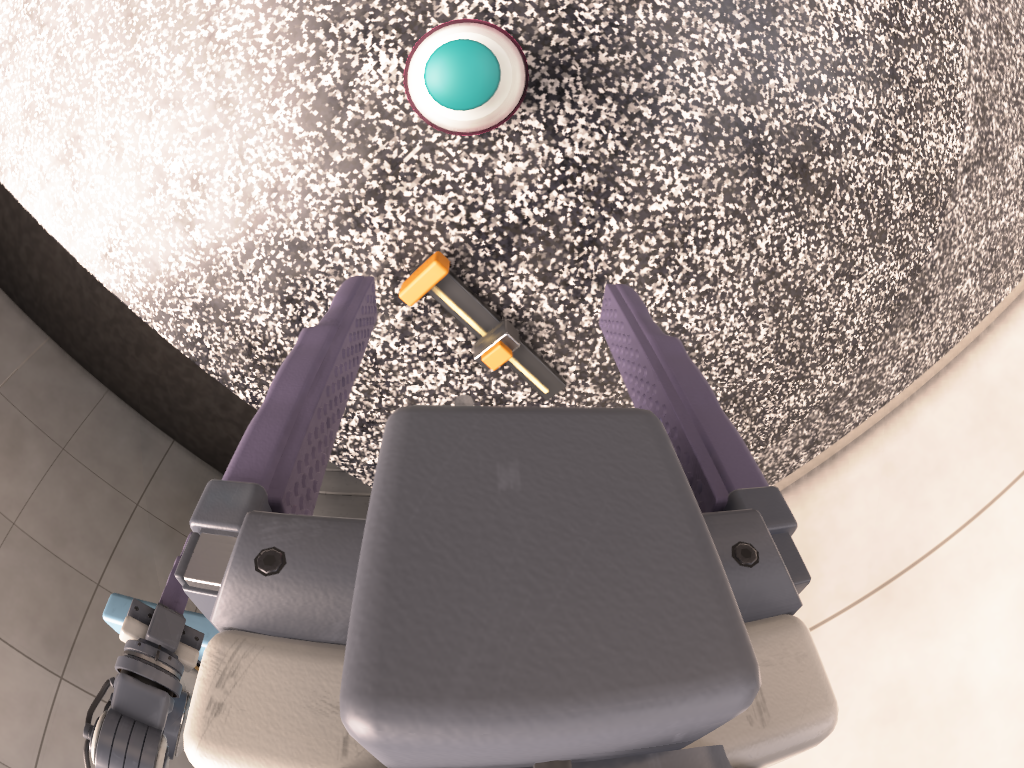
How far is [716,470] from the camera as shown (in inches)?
3.57

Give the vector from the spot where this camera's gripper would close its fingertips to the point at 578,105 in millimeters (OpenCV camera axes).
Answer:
(57, -177, 144)

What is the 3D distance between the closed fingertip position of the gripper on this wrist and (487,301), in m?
0.241

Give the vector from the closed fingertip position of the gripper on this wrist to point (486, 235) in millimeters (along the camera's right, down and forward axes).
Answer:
(-13, -89, 202)

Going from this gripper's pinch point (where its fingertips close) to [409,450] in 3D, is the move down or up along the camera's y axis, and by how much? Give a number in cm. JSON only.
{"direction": "down", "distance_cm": 3.6}

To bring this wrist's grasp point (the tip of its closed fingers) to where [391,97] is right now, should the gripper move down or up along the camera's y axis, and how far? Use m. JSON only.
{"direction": "up", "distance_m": 0.180}

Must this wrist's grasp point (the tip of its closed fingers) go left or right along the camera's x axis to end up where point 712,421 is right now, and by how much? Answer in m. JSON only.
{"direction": "right", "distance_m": 0.054}

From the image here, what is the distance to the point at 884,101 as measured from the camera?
0.955ft

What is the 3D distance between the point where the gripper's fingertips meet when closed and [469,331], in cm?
25.6

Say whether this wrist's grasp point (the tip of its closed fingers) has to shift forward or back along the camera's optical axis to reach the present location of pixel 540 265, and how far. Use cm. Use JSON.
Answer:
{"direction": "forward", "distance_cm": 22.1}

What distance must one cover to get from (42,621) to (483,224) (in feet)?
5.365

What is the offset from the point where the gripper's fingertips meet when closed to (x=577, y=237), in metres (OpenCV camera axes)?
(0.061, -0.090, 0.208)

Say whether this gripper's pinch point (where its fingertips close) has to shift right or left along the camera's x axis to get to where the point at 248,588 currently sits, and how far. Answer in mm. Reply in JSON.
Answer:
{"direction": "left", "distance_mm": 27}

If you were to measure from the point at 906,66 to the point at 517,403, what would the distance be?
532 millimetres

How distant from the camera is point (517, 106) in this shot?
21.9 centimetres

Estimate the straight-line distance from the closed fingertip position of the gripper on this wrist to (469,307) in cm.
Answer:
23.3

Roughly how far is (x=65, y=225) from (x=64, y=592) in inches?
53.03

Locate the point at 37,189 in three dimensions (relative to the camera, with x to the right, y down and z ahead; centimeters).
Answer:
(-47.8, -19.6, 27.6)

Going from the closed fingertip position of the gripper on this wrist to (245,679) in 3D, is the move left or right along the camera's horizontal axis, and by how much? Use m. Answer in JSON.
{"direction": "left", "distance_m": 0.023}

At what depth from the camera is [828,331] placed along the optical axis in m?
0.442
